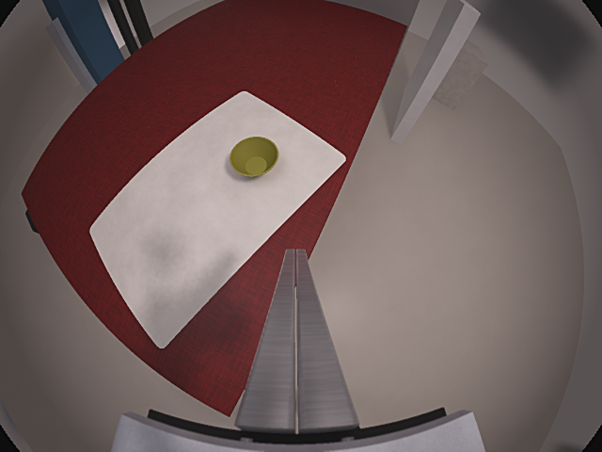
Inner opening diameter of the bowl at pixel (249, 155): 3.2 inches
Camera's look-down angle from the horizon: 71 degrees
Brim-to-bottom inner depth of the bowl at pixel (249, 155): 1.3 inches
